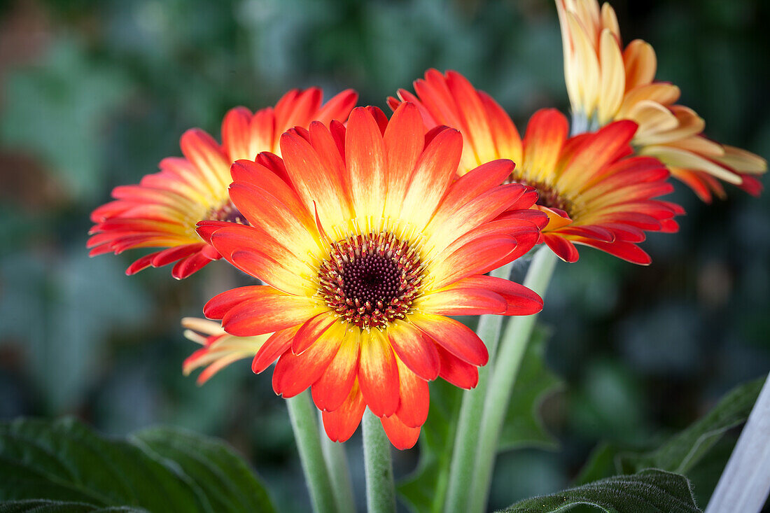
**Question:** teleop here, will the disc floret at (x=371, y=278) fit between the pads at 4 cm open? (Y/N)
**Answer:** Y.

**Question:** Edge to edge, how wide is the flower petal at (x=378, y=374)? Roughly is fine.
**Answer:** Around 1 cm.

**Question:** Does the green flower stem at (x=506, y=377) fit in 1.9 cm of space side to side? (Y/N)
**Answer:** Y.

